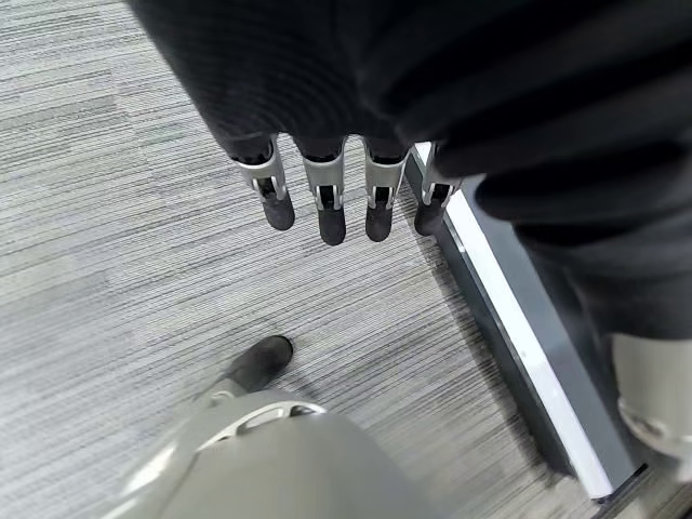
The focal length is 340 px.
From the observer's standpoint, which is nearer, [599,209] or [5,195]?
[599,209]

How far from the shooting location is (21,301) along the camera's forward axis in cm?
46.7

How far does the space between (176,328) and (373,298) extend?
312 mm

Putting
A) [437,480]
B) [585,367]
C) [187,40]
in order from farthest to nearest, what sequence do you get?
[437,480]
[585,367]
[187,40]

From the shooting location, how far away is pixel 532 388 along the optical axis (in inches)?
19.27

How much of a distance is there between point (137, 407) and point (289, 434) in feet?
1.373

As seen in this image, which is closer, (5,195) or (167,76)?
(5,195)

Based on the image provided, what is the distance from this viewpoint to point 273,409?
204 millimetres

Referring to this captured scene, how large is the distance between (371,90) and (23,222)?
635 mm

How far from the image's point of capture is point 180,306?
1.686ft

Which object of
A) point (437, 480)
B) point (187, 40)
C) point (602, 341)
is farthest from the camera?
point (437, 480)

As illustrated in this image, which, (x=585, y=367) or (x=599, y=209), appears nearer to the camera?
(x=599, y=209)

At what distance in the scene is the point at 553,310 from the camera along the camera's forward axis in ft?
1.568

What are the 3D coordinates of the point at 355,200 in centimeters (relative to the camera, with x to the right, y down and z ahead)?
(0.3, -14.3, 61.6)

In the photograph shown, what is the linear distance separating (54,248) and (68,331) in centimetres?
12.2

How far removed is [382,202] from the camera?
158 mm

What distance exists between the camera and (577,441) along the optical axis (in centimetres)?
46.9

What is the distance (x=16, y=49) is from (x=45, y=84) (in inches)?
3.18

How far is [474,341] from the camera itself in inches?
24.15

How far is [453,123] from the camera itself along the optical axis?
65 millimetres

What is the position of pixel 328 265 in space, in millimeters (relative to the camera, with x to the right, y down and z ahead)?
(-44, -23, 582)

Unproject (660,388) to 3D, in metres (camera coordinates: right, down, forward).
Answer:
(0.071, 0.026, 0.079)
